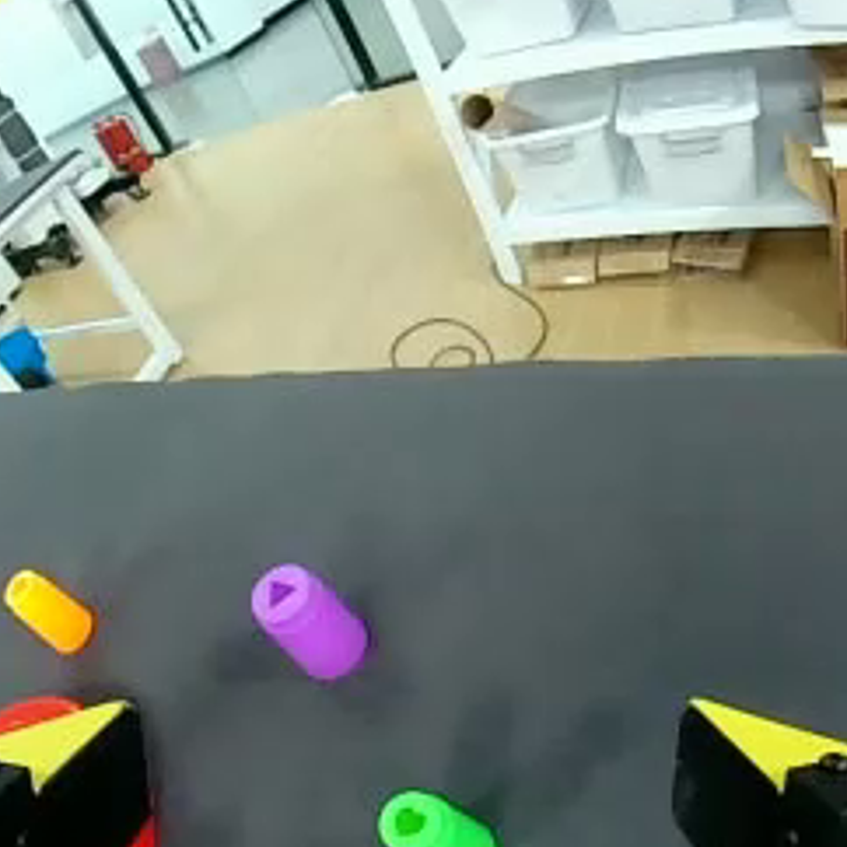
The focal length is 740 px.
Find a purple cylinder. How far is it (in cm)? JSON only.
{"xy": [292, 603], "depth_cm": 31.5}
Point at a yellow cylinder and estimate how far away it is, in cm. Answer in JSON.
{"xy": [36, 600], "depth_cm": 40.0}
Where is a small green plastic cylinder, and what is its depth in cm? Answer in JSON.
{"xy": [425, 831], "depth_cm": 22.5}
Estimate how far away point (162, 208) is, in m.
3.27
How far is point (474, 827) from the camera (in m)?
0.25
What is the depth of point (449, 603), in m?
0.35
